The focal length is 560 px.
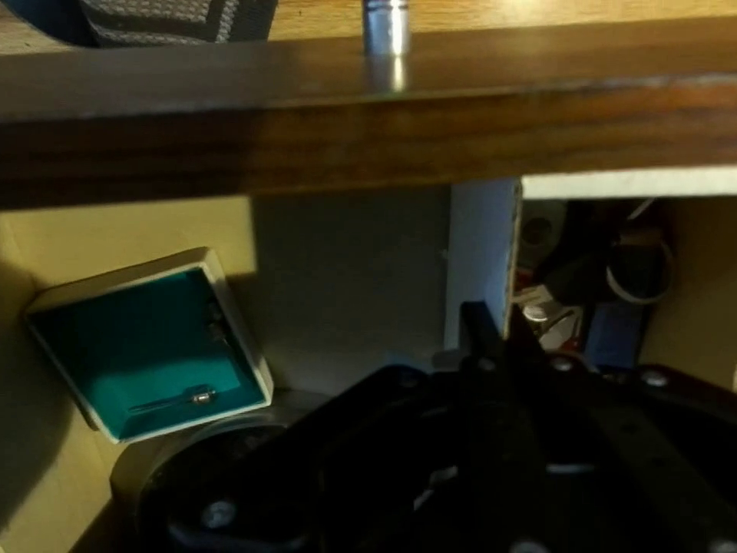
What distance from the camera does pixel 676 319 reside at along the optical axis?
225mm

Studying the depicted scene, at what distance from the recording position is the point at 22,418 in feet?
0.699

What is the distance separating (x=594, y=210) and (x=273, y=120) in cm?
15.8

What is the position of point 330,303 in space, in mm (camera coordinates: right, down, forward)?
(-16, 11, 237)

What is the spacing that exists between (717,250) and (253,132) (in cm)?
17.6

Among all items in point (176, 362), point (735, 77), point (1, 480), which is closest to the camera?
point (735, 77)

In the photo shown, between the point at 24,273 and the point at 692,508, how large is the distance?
230 millimetres

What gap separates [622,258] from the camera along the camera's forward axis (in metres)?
0.218

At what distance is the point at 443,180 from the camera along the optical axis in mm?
101

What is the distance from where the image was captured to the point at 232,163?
0.098 metres

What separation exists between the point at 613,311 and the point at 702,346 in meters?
0.037

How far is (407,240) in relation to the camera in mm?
225

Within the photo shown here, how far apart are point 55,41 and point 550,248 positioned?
1223 mm

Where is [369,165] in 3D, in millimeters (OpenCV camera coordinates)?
(0, -19, 98)

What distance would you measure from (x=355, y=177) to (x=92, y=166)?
0.146ft

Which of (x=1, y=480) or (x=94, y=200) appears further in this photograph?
(x=1, y=480)

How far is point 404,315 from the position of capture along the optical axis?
241 mm

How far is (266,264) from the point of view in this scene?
228 mm

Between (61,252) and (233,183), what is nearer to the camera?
(233,183)

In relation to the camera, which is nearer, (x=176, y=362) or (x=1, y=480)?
(x=1, y=480)

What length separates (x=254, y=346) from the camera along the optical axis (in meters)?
0.240

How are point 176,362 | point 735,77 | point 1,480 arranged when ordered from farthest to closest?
1. point 176,362
2. point 1,480
3. point 735,77

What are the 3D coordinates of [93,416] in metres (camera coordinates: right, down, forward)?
(-0.115, 0.058, 0.239)
